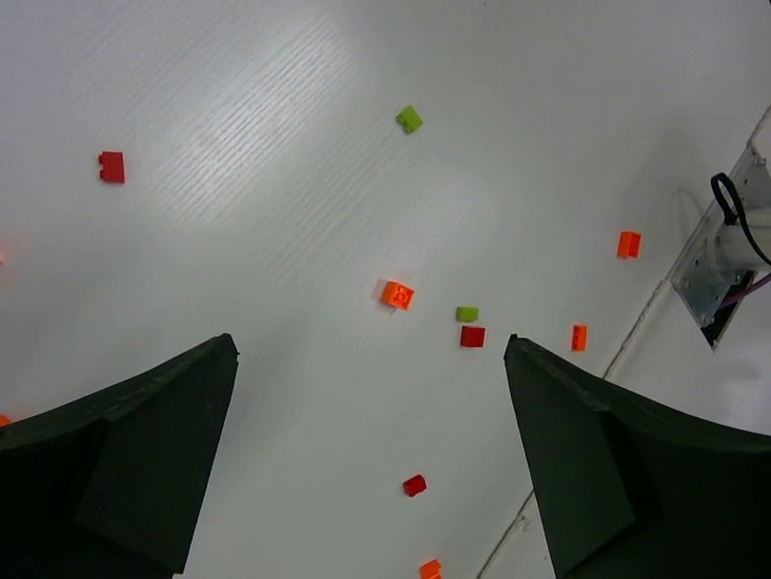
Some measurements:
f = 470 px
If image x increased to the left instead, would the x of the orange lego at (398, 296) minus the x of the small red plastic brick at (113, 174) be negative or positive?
negative
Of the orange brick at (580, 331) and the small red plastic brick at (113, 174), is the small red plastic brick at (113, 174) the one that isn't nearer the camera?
no
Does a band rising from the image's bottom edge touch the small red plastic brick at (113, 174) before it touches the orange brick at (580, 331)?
no
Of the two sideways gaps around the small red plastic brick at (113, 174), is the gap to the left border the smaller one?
yes
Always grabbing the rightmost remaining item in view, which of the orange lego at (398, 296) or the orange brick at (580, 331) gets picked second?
the orange lego
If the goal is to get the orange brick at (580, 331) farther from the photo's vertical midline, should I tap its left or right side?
left
